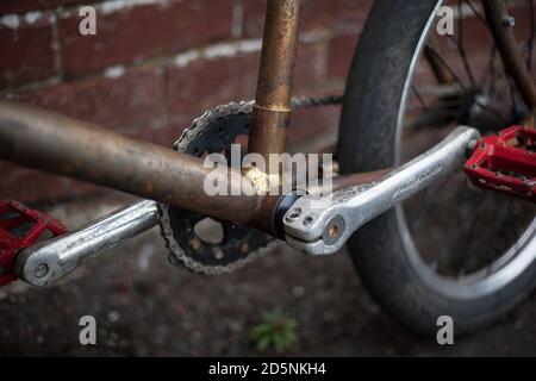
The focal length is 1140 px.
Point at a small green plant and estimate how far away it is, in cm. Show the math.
Position in the image: (274, 331)
Edges: (251, 337), (297, 325)
Size in pixels = √((297 − 251)² + (337 − 325)²) = 48 px
True size ≈ 5.4 cm
Distance from the camera = focal length × true size / size in pixels = 1140 × 5.4 / 48 = 128.2 cm
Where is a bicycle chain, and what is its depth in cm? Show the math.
Position in the image: (182, 148)
Edges: (178, 264), (254, 102)
Size in pixels = √((254 − 178)² + (264 − 102)²) = 179 px
True size ≈ 16.3 cm
Distance from the camera = focal length × true size / size in pixels = 1140 × 16.3 / 179 = 103.8 cm
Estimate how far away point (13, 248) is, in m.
1.00
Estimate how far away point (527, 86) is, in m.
1.17
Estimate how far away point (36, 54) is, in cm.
126.5
